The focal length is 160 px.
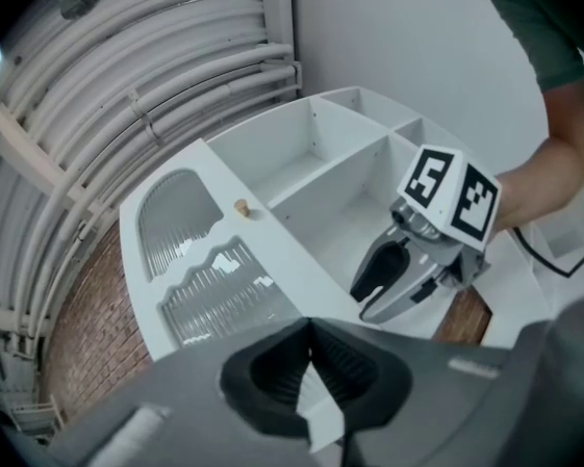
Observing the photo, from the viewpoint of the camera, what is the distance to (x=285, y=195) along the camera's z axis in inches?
10.71

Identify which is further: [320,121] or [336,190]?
[320,121]

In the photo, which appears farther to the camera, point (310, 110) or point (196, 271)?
point (310, 110)

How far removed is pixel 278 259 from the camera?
0.203 m

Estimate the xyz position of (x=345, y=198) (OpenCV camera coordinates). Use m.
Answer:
(0.164, -0.111, 0.468)

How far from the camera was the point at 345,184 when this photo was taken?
39.6 centimetres

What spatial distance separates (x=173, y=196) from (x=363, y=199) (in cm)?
57.8

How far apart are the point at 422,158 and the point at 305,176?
490 millimetres

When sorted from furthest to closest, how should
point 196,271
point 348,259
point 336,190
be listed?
point 348,259 → point 336,190 → point 196,271

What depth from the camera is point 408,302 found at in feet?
0.437

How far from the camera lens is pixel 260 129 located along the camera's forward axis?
457mm

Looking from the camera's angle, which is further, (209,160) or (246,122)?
(246,122)

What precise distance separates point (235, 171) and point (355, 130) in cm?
41.3

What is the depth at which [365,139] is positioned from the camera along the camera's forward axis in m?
0.424

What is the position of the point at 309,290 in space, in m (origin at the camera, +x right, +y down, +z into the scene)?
(0.021, 0.070, 0.183)

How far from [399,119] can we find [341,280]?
0.689 metres

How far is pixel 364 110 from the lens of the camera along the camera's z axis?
23.01 inches

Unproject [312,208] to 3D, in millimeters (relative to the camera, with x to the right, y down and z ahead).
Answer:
(49, -59, 365)

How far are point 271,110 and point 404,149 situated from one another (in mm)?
412

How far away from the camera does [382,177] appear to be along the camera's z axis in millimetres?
458

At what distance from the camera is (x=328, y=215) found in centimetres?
47.2

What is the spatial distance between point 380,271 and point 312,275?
0.093m

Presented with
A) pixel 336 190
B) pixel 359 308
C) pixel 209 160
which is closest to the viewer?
pixel 359 308
